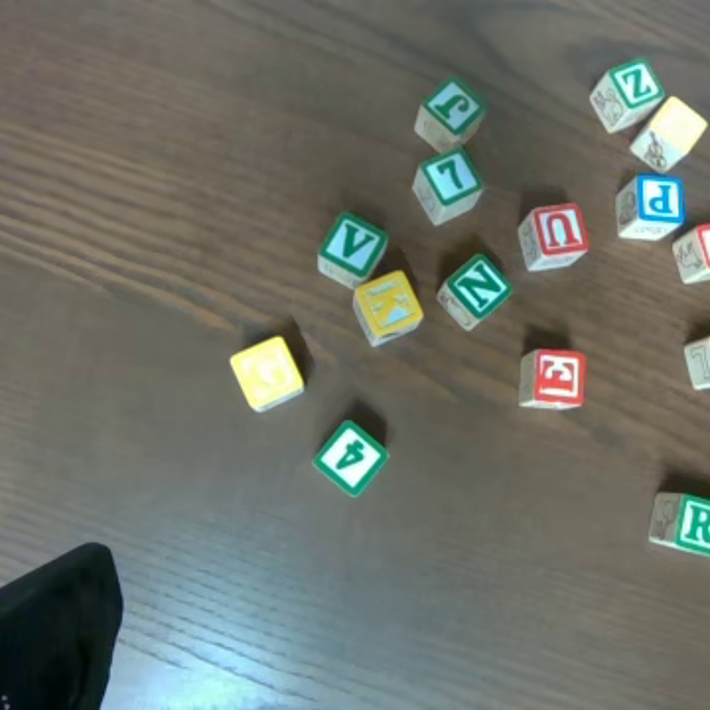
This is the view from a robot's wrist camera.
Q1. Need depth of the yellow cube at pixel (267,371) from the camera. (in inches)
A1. Approximately 13.4 inches.

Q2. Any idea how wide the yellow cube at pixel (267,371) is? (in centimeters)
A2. Approximately 3.0 centimeters.

